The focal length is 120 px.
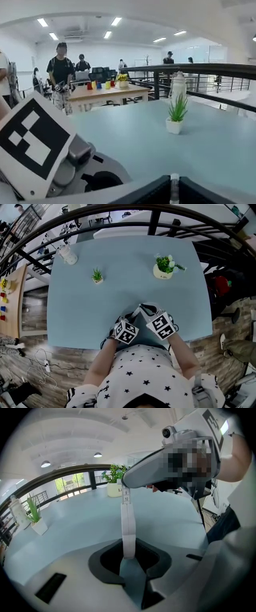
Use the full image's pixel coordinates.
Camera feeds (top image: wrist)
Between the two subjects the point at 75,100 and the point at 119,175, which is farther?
the point at 75,100

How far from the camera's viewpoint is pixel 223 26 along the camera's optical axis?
10.358 ft

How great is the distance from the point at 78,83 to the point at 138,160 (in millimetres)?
4418

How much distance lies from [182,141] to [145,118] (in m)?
0.229

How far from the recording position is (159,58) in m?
5.749

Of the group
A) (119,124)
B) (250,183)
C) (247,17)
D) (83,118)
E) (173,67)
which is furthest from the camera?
(247,17)

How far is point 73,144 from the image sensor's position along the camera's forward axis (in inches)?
5.16

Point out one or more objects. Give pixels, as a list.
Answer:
- distant table [95,92]

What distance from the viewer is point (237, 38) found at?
336.1cm

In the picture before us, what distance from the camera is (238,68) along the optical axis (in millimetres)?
474

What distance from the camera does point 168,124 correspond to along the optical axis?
1.211 ft

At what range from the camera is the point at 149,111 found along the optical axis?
61.6 centimetres

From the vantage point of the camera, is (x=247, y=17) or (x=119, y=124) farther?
(x=247, y=17)

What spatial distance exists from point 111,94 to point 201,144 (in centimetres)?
106.6

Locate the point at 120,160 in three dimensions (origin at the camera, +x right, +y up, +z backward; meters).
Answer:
(-0.023, -0.139, -0.286)

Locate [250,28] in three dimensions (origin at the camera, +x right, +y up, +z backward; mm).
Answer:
(4188, 3072, -2721)

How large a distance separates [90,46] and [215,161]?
6.976 m

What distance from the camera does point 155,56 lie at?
578.3 cm
